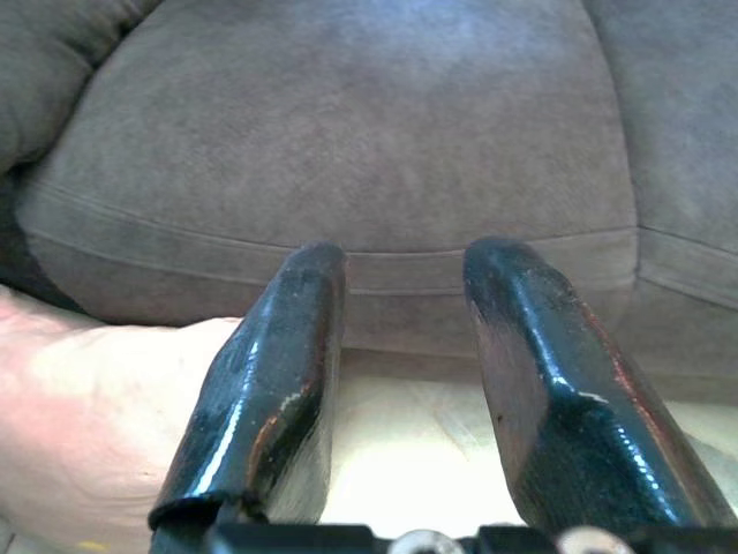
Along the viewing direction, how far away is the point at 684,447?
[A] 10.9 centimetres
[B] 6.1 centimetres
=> [B] 6.1 centimetres
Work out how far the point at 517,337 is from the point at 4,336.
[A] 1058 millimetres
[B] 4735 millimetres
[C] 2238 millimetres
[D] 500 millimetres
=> [D] 500 millimetres
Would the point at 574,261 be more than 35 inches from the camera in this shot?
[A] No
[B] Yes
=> [A] No
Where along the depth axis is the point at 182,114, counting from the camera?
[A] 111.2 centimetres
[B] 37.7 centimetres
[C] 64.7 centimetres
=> [B] 37.7 centimetres
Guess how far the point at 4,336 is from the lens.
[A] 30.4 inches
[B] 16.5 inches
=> [B] 16.5 inches
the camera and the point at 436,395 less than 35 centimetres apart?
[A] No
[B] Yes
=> [A] No
